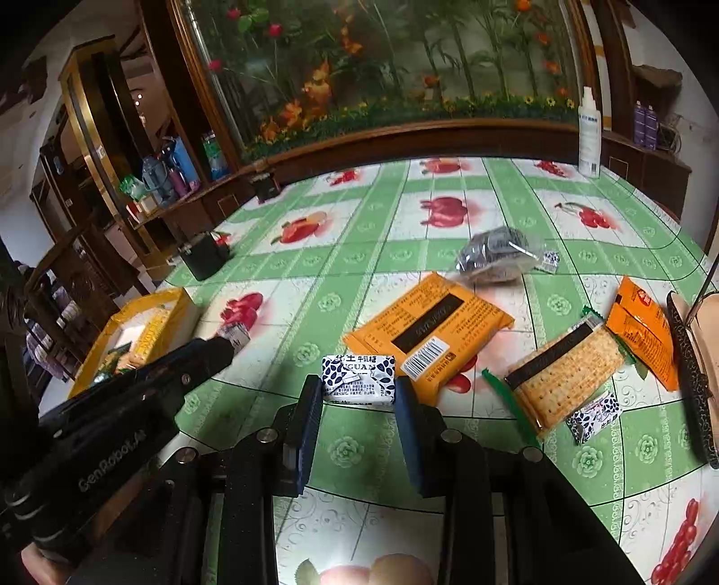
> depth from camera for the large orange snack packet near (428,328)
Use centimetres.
~17.7 centimetres
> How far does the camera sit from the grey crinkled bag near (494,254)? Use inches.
~6.8 inches
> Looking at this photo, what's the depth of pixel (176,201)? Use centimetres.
~130.7 centimetres
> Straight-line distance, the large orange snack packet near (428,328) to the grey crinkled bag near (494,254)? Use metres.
~0.070 metres
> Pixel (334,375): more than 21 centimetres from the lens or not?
nope
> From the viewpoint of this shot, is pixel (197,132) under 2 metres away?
yep
